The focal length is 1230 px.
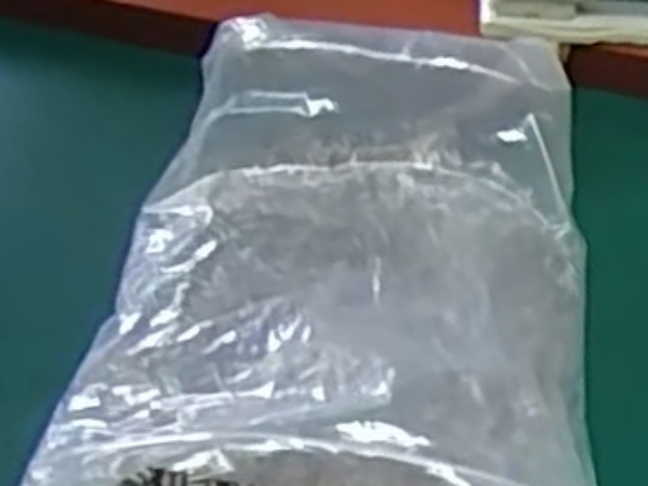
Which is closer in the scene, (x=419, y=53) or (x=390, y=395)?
(x=390, y=395)

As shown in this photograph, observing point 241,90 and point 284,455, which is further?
point 241,90

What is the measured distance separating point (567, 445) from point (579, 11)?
0.897ft

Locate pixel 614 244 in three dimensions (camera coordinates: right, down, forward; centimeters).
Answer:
(13.0, 0.1, 54.3)

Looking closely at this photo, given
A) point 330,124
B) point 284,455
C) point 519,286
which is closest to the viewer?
point 284,455

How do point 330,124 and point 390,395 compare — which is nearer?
point 390,395

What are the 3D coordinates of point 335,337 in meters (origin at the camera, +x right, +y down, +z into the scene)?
(0.004, 0.035, 0.457)

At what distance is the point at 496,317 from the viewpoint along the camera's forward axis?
477mm

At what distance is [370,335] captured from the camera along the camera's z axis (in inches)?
18.03

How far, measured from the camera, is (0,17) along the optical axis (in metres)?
0.692

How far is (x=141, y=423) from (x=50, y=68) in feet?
0.996

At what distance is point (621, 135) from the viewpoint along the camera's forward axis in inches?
24.12

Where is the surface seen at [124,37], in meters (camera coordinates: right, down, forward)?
(-0.108, -0.112, 0.681)

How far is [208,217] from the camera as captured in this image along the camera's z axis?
52.2 cm

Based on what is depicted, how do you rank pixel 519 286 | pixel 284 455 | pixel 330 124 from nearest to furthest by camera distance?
pixel 284 455 < pixel 519 286 < pixel 330 124

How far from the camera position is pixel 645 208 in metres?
0.573

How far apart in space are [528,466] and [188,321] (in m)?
0.142

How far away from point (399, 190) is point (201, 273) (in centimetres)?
10.2

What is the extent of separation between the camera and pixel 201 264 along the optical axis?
1.634 ft

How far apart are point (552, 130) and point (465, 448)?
17.9cm

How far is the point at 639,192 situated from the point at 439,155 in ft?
0.353

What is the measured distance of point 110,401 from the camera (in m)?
0.449

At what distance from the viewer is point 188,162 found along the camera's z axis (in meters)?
0.543
